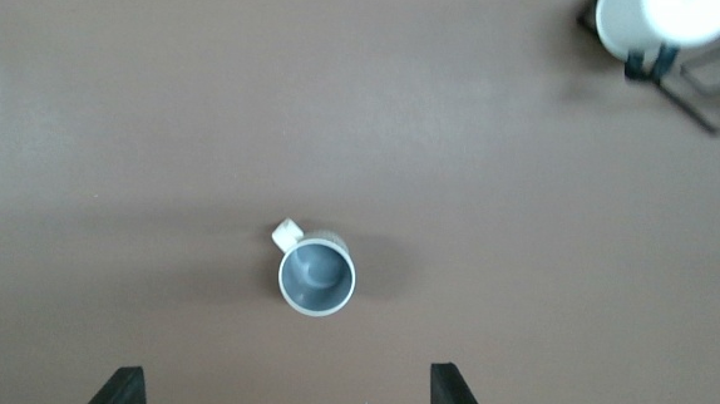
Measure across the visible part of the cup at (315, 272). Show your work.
True size ~ 9.3 cm
Edge pixels: (310, 233), (322, 315)
Size in pixels = sqrt((322 - 310)**2 + (315 - 233)**2) = 83 px
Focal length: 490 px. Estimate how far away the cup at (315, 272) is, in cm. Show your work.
Depth = focal length * true size / size in pixels = 490 * 9.3 / 83 = 54.9 cm
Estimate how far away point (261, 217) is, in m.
0.606
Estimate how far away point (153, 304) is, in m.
0.621
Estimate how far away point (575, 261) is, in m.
0.594
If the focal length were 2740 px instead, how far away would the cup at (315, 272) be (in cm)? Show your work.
Depth = focal length * true size / size in pixels = 2740 * 9.3 / 83 = 307.0 cm
